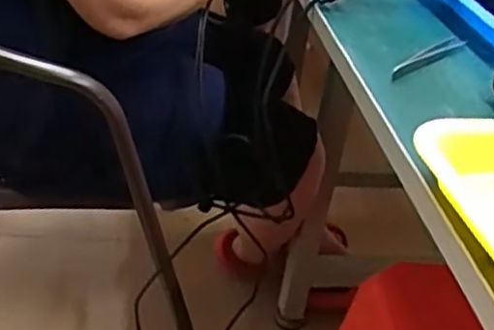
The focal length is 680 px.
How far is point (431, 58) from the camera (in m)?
0.59
